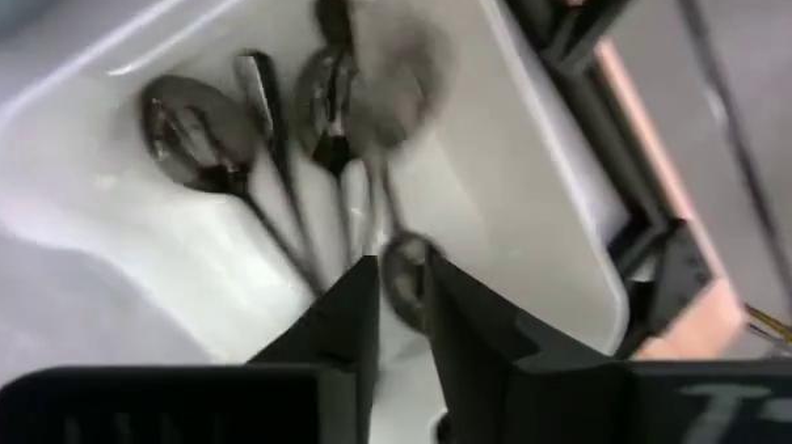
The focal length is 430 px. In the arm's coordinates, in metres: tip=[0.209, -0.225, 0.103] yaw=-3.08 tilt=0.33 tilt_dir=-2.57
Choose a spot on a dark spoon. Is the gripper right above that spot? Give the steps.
Dark spoon: pixel (399, 91)
Going straight down, the gripper lands at: (331, 205)
Gap right in the picture ≈ 0.033 m
Gap up in the picture ≈ 0.054 m
Picture right, in the arm's axes = (cos(yaw), sin(yaw)) = (cos(-3.08), sin(-3.08)) = (-0.998, -0.062)
Picture up, in the arm's axes = (-sin(yaw), cos(yaw)) = (0.062, -0.998)
Move = gap right * picture right + gap up * picture up = 0.033 * (-0.998, -0.062) + 0.054 * (0.062, -0.998) = (-0.030, -0.056) m
Goal = tip + move = (0.209, -0.225) + (-0.030, -0.056) = (0.179, -0.281) m
Length of the move = sqrt((-0.030)^2 + (-0.056)^2) = 0.064 m
Lined up (within 0.02 m)? 0.064 >= 0.02, so no
